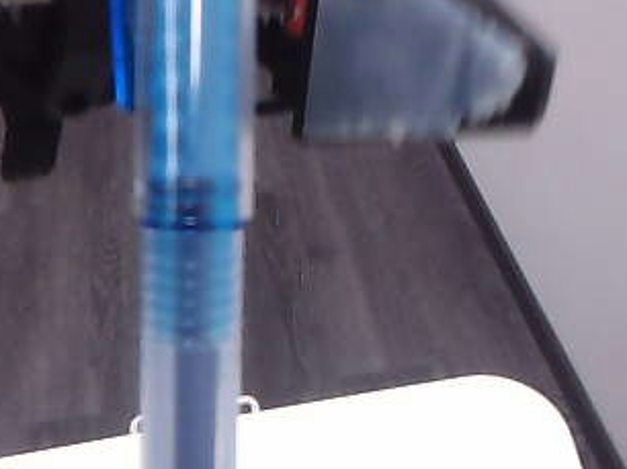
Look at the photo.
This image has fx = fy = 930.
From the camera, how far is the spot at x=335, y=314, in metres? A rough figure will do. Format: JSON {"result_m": 1.89}
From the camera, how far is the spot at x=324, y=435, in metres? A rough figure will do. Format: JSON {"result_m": 0.61}
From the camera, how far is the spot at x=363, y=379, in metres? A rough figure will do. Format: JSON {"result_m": 1.76}
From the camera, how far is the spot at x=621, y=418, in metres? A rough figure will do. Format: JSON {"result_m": 1.42}
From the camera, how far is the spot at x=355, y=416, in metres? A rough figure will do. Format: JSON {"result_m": 0.62}
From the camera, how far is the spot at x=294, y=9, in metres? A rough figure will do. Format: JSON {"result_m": 0.19}
